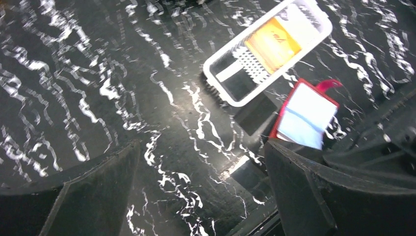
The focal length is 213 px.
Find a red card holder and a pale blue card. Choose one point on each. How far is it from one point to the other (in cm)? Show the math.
Red card holder: pixel (325, 85), depth: about 44.9 cm
Pale blue card: pixel (308, 117), depth: about 43.3 cm
Offset across the image: about 8.2 cm
Depth offset = 44.9 - 43.3 = 1.6 cm
Straight-line distance = sqrt(offset across the image^2 + depth offset^2) = sqrt(8.2^2 + 1.6^2) = 8.4 cm
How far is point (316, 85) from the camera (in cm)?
45.4
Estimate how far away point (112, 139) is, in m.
0.398
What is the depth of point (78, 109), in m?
0.396
